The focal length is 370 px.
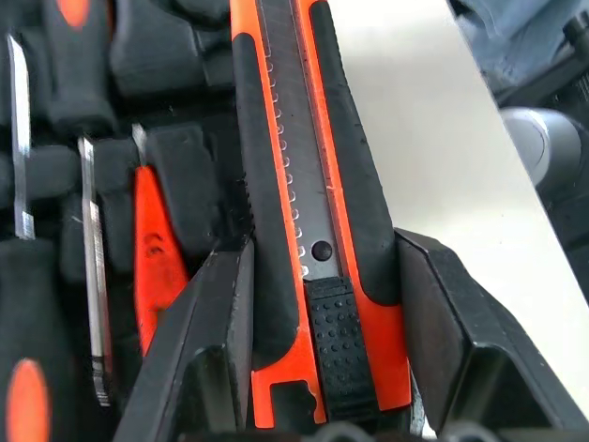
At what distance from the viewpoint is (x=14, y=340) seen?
0.108 meters

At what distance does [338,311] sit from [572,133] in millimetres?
315

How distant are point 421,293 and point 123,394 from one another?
0.315ft

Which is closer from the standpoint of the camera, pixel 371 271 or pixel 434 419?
pixel 434 419

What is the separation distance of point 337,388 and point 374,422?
1.1 centimetres

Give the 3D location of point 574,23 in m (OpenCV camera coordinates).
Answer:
(0.370, -0.261, 0.488)

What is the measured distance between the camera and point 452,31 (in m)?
0.207

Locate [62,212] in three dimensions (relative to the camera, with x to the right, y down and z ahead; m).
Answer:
(-0.082, -0.003, 0.130)

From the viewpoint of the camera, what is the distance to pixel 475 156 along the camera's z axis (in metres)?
0.178

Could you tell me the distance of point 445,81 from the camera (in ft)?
0.630

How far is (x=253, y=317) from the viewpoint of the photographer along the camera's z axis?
91 millimetres

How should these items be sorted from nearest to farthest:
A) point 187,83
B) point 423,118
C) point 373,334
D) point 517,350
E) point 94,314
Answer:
point 517,350
point 373,334
point 94,314
point 187,83
point 423,118

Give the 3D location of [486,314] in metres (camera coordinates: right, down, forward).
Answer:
(0.033, 0.016, 0.063)

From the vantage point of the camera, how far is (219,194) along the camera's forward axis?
0.417 feet

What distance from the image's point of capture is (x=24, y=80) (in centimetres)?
14.7

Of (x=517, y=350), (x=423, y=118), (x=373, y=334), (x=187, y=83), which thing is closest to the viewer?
(x=517, y=350)

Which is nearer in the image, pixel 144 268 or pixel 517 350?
pixel 517 350

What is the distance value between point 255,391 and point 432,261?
0.162 feet

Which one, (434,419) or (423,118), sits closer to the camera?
(434,419)

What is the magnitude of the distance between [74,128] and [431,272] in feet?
0.437

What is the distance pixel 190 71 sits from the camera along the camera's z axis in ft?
0.489

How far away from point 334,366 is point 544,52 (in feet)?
3.136

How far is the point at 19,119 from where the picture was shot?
0.460 ft
